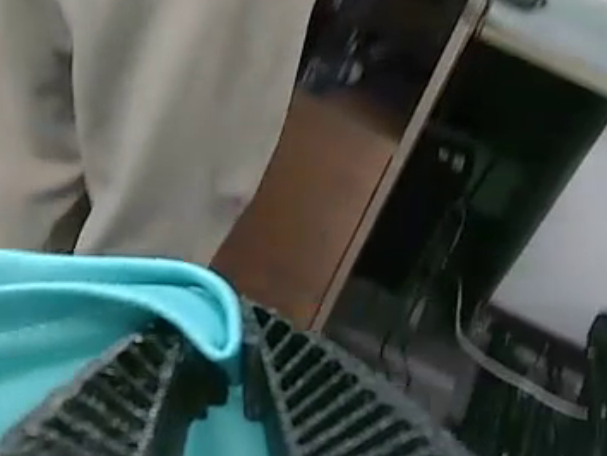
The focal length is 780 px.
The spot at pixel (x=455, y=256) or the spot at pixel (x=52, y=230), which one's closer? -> spot at pixel (x=52, y=230)
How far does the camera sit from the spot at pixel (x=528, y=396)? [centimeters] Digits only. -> 141
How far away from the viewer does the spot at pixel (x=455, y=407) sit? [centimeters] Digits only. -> 140
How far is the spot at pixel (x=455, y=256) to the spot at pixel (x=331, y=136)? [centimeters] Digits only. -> 57
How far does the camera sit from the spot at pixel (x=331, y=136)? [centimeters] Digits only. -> 94
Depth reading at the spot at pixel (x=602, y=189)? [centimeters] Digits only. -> 133
